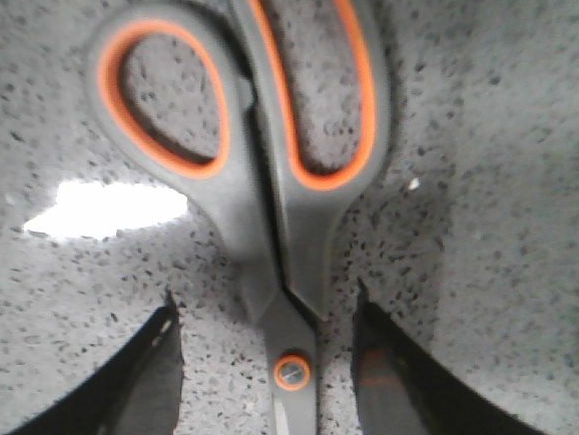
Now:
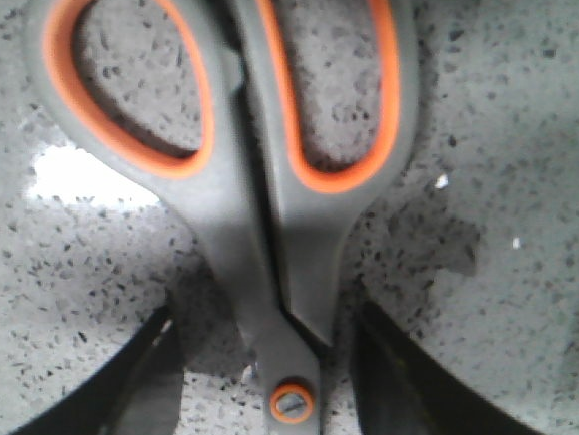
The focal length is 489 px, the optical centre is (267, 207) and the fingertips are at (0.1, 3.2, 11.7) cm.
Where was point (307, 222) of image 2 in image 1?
[304, 214]
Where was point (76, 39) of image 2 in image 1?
[122, 71]
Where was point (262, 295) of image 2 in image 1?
[267, 277]
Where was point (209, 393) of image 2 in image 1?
[221, 368]
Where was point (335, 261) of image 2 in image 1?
[327, 247]
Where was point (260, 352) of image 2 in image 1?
[265, 328]
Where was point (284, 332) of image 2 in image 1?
[285, 309]
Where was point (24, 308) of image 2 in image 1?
[66, 291]
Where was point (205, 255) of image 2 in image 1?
[220, 245]
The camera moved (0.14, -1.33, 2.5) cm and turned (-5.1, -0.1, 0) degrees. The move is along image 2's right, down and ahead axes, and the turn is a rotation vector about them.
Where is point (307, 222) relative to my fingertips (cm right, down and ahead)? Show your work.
Same point in image 1: (304, 214)
Lens distortion: small
Corrected for the turn = (304, 214) rotated by (5.1, 0.1, 0) degrees = (305, 170)
Disparity in y = 170 - 222 = -52 px
Pixels from centre = 170 - 207 = -37 px
Depth = (focal length × move down - pixels from centre × move ahead) / disparity = (489 × (-1.33) - (-37) × 2.5) / (-52) = (-650.37 - (-92.5)) / (-52) = -557.87 / (-52) = 10.7 cm
Right of the camera = (x - centre x) × depth / focal length = (307 - 267) × 10.7 / 489 = 0.9 cm
Down from the camera = (y - centre y) × depth / focal length = (222 - 207) × 10.7 / 489 = 0.3 cm
From the fingertips = (right, down, depth) - fingertips = (0.9, 0.3, 10.7) - (0.1, 3.2, 11.7) = (0.8, -2.9, -1.0) cm
Would closing now pinch that exact spot? no
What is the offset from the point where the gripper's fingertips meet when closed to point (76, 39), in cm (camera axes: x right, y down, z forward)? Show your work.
Same point in image 1: (122, 71)
Lens distortion: small
Corrected for the turn = (122, 71) rotated by (5.1, 0.1, 0) degrees = (119, 23)
Disparity in x = 119 - 76 = 43 px
Pixels from centre = 119 - 267 = -148 px
Depth = (focal length × move right - pixels from centre × move ahead) / disparity = (489 × 0.14 - (-148) × 2.5) / 43 = (68.46 - (-370)) / 43 = 438.46 / 43 = 10.2 cm
Right of the camera = (x - centre x) × depth / focal length = (76 - 267) × 10.2 / 489 = -4.0 cm
Down from the camera = (y - centre y) × depth / focal length = (39 - 207) × 10.2 / 489 = -3.5 cm
From the fingertips = (right, down, depth) - fingertips = (-4.0, -3.5, 10.2) - (0.1, 3.2, 11.7) = (-4.1, -6.7, -1.5) cm
Would closing now pinch that exact spot? no
